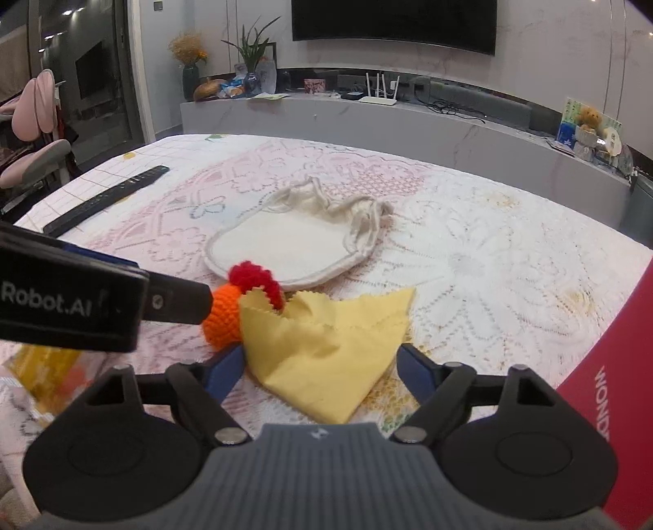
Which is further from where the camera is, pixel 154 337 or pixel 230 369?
pixel 154 337

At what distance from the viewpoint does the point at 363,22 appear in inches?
45.49

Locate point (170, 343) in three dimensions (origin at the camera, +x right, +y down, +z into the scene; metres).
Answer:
(-0.100, 0.043, 0.179)

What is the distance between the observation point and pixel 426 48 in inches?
46.05

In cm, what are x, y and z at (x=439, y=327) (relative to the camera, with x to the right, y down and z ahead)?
(7.5, 3.2, 18.6)

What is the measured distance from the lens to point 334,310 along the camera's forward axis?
0.190 m

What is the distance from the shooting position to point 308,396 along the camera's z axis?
0.470ft

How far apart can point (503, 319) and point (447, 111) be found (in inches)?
57.61

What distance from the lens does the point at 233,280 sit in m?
0.165

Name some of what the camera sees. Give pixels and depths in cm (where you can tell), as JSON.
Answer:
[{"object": "yellow cloth", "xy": [327, 347], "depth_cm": 16.4}, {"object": "yellow snack packet", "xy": [45, 379]}]

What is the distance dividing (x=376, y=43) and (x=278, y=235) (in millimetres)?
1604

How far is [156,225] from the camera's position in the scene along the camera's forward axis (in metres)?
0.292

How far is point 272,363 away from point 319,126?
1.628 m

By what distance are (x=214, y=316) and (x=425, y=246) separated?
18.0 cm

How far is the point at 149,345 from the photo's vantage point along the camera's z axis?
17.7 cm

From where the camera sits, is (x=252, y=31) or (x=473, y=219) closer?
(x=473, y=219)

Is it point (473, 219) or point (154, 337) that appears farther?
point (473, 219)

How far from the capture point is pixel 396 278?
8.74 inches
